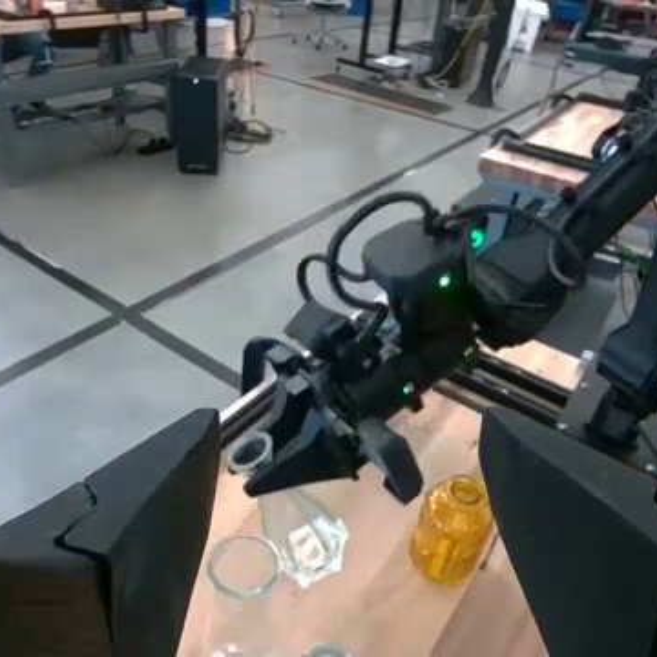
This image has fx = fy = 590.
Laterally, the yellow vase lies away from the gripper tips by 0.112 m right.
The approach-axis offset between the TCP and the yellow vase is 0.315 m.
